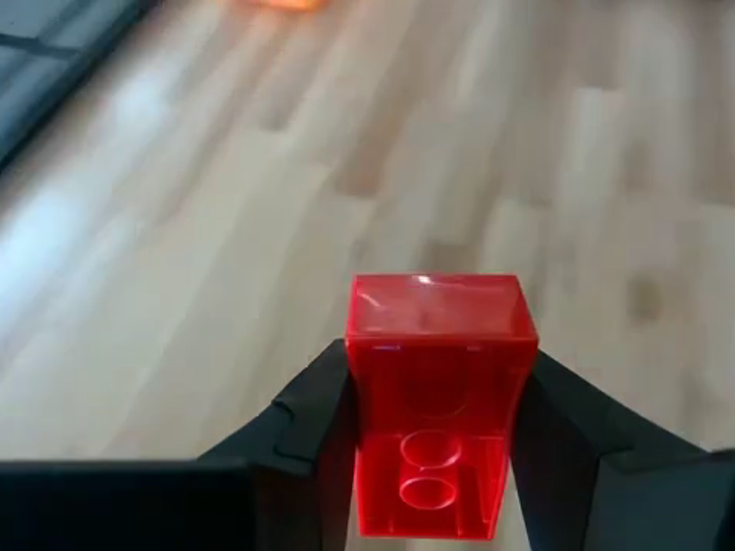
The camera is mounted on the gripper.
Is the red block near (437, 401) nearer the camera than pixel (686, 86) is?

Yes.

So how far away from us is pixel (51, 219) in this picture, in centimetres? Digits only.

36.6

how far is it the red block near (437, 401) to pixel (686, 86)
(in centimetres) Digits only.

45.9

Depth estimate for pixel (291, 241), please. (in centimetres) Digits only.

35.0

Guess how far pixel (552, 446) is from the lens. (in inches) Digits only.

2.9

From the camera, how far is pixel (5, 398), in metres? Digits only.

0.300

